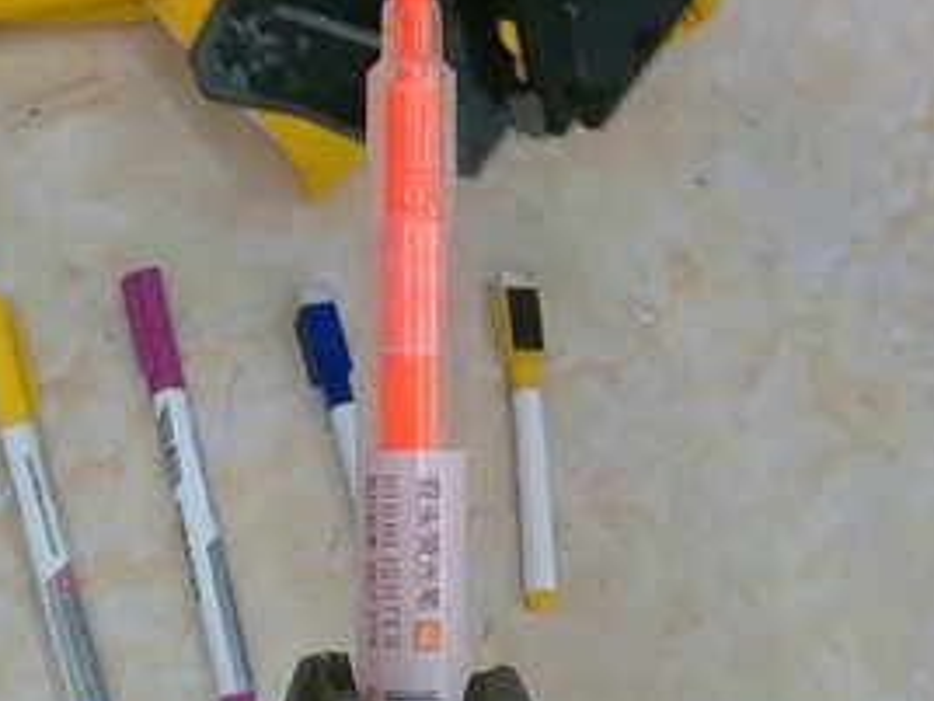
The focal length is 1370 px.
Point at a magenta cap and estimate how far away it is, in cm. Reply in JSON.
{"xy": [144, 287], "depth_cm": 40.7}
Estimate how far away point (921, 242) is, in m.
0.513
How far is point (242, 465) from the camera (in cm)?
41.0
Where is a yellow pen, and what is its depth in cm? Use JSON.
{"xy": [5, 364], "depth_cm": 38.9}
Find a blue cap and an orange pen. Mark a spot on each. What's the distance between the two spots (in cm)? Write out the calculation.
Blue cap: at (322, 340), depth ~ 41.6 cm
Orange pen: at (416, 626), depth ~ 12.0 cm
Difference in the image plane ~ 7.2 cm
Depth difference = 41.6 - 12.0 = 29.6 cm
Total distance = sqrt(difference in the image plane**2 + depth difference**2) = sqrt(7.2**2 + 29.6**2) = 30.5 cm
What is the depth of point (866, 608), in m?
0.456
